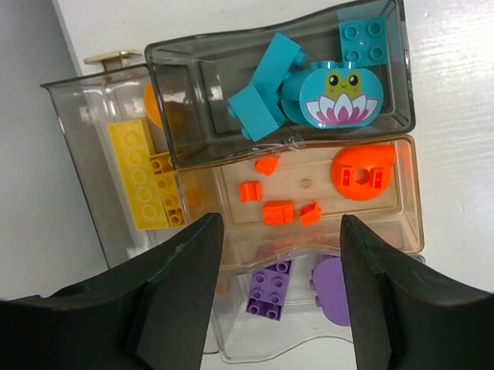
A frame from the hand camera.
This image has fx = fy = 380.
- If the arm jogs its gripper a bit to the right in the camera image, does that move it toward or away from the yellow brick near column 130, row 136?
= away from
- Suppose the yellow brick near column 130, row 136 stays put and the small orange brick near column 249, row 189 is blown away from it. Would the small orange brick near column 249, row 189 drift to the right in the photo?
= yes
